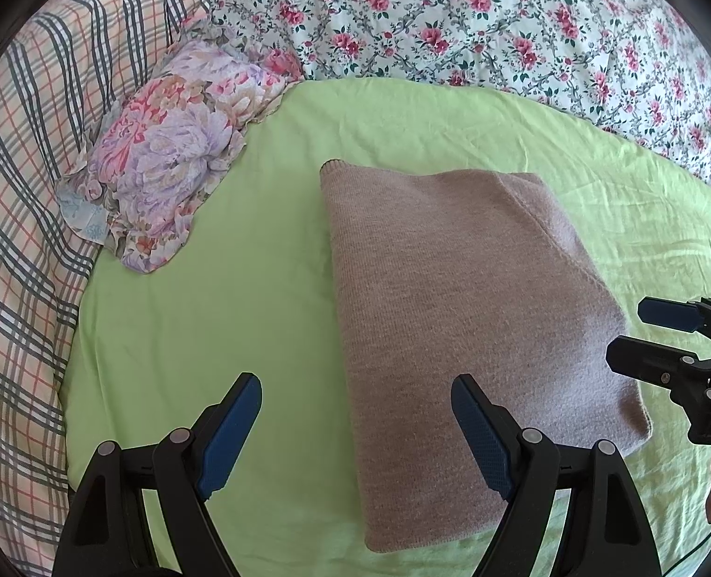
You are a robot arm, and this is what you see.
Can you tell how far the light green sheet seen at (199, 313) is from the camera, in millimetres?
273
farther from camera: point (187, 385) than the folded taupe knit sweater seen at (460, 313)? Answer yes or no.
yes
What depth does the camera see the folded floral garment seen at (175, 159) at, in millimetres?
328
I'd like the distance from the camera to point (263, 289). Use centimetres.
27.7
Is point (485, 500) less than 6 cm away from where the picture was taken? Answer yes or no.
no
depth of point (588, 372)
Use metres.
0.150
